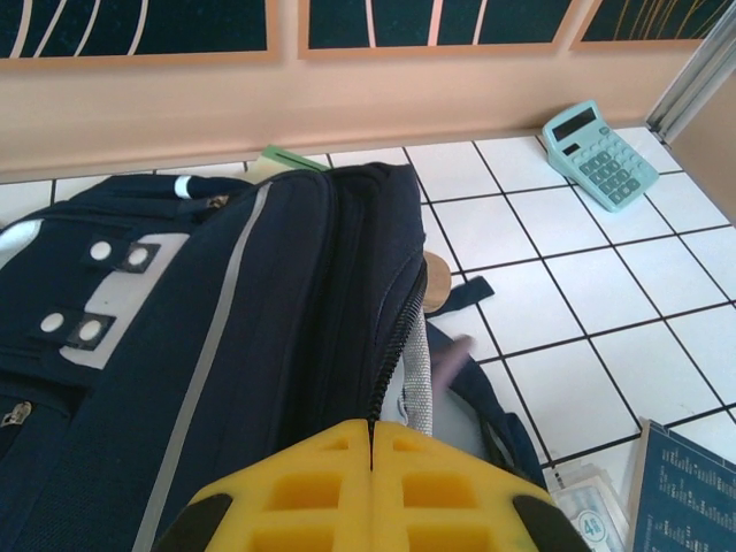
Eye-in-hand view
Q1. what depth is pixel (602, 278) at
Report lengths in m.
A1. 0.505

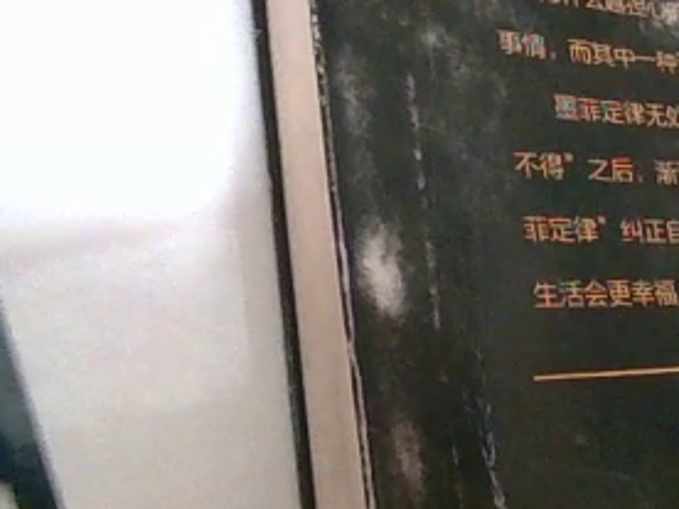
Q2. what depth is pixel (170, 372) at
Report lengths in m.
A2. 0.100

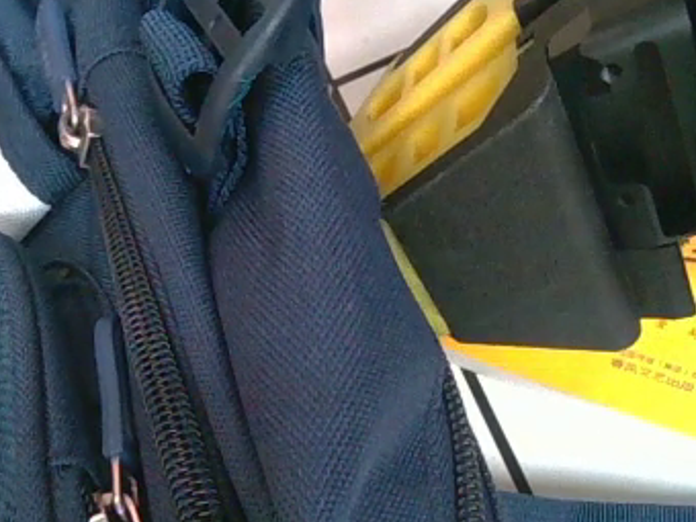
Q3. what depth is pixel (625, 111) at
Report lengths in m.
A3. 0.134

